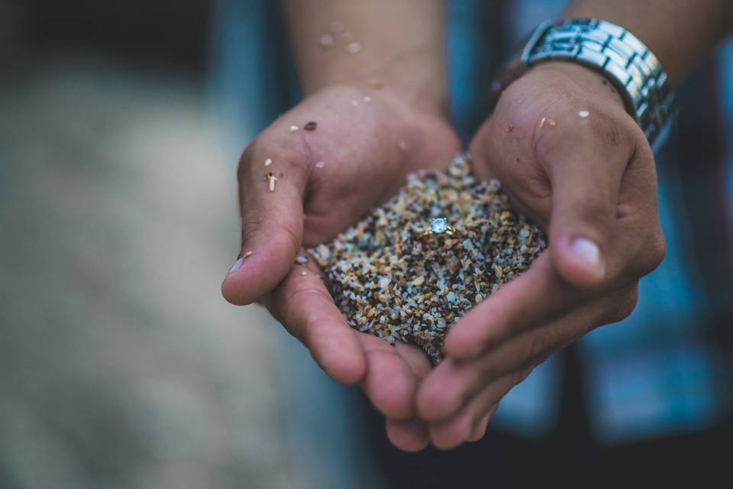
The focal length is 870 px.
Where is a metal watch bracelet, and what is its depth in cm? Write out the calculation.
Position in the image: (612, 64)
Endpoints: (537, 26), (675, 107)
Size in pixels = √((675 - 537)² + (107 - 26)²) = 160 px
Physical size ≈ 6.5 cm
Distance = focal length · physical size / size in pixels = 870 · 6.5 / 160 = 35.3 cm
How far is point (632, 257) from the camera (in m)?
0.300
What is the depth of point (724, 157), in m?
0.389
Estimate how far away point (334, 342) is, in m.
0.294
